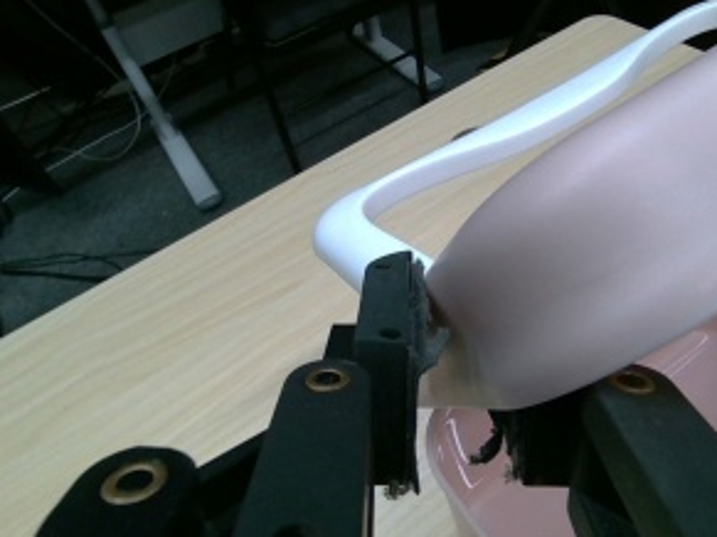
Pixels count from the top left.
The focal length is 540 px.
Input: What's the camera depth reading for the lid at (696, 208) (millimetres)?
Output: 62 millimetres
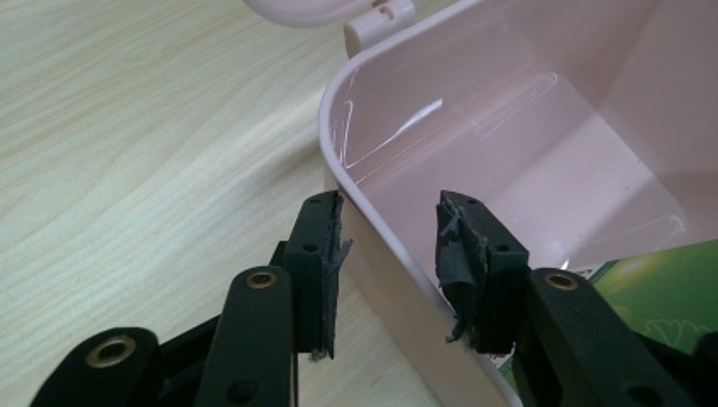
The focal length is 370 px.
Input: What's the camera depth reading for the table at (127, 153) (millimetres)?
Output: 214 millimetres
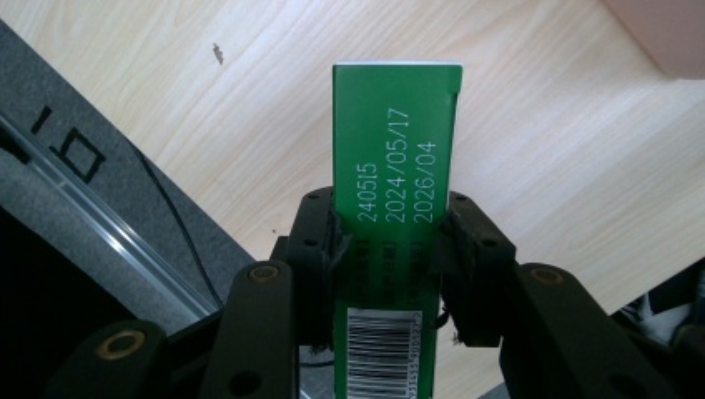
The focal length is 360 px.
Input: What's the camera depth reading for the green carton at (398, 175) (millimetres)?
Output: 90 millimetres
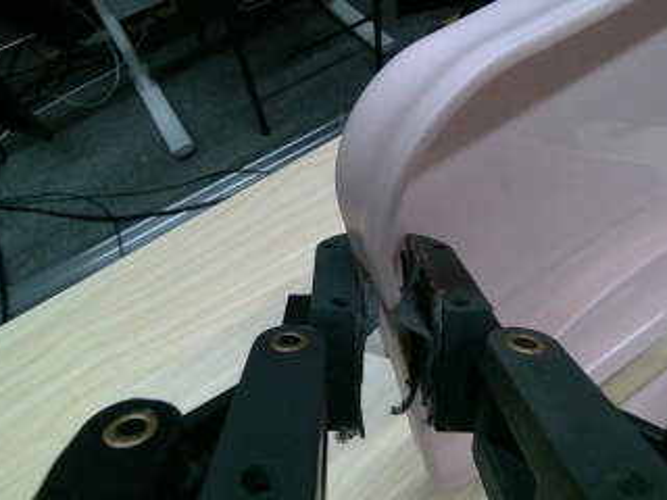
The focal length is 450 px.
Input: What's the camera depth reading for the point at (574, 386) (millimetres)?
Output: 62 millimetres
